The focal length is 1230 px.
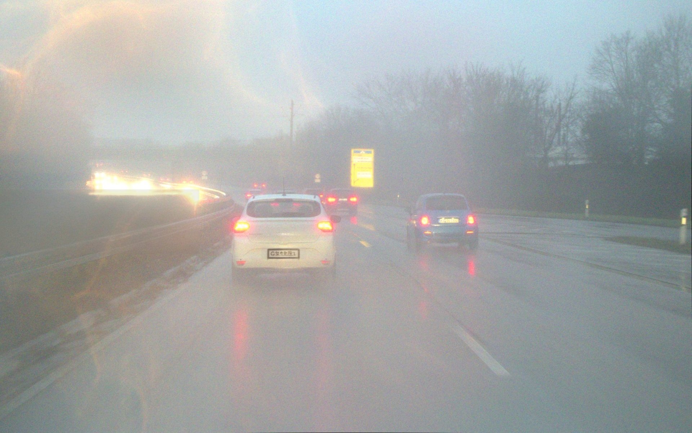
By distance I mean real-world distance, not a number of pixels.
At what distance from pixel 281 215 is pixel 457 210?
1233 centimetres

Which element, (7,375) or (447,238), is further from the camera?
(447,238)

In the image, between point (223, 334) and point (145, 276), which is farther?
point (145, 276)

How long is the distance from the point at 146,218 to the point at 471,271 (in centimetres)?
881

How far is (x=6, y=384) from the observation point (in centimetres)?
974

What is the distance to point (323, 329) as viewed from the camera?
19.1 m

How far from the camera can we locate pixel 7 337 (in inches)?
485

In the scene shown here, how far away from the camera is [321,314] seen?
19.0 m

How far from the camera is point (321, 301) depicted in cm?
1901

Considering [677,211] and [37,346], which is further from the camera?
[677,211]

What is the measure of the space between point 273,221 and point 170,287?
188cm

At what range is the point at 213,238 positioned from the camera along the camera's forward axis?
751 inches

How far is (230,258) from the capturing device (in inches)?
751

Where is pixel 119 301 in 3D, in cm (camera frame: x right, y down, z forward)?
(-299, 118, 1645)

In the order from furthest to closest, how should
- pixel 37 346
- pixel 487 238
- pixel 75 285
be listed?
pixel 487 238, pixel 75 285, pixel 37 346

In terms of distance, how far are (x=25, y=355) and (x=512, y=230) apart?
20.8m

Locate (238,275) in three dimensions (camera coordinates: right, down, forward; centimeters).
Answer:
(-165, 99, 1920)

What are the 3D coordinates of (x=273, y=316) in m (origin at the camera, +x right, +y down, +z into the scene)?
(-1.08, 1.60, 19.00)

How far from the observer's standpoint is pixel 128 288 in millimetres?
18715

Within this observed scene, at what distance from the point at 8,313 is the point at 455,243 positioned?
17.8m

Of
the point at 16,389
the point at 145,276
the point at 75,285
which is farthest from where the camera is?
the point at 145,276

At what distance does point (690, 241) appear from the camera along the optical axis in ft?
105

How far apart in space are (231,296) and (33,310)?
14.7 feet
